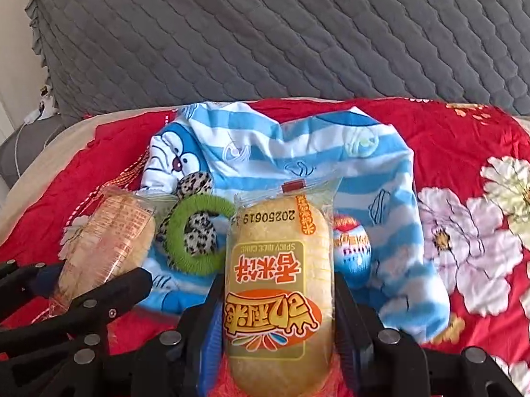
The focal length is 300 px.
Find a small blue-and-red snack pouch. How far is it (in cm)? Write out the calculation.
Pixel: (353, 249)
Edge pixels: (352, 217), (352, 288)
Apparent size = 288 - 217 = 71 px
True size ~ 5.9 cm
Distance = focal length * true size / apparent size = 300 * 5.9 / 71 = 24.9 cm
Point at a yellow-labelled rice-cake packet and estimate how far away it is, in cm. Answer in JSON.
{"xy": [279, 302], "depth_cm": 9.3}
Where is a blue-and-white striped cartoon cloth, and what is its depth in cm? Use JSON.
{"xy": [284, 153], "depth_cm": 32.9}
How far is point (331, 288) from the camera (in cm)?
9.7
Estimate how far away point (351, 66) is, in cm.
50.5
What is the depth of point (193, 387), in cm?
6.1
